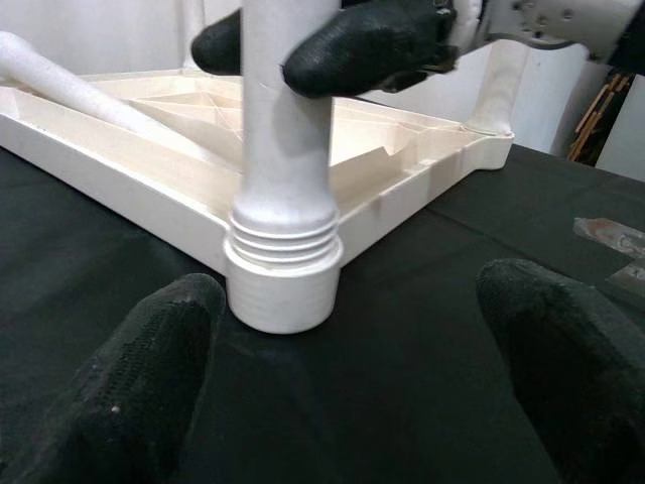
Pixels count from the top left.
> How far from the camera would you say pixel 542,230 is, in centimetres?
33.5 centimetres
> Tell me which of pixel 156,460 and pixel 156,261 sits nearer to the lens.
pixel 156,460
> Give me the range from the camera to pixel 528,168. (in centimetres)
47.5 centimetres
> Report the depth value at pixel 515,213. (in centimetres)
35.9 centimetres
> What's the difference between how far pixel 96,179 is and how far pixel 603,315 is from the camera, in centimetres?
21.6 centimetres
> Can you measure pixel 156,261 to pixel 528,168, in centimetres?
41.9 centimetres
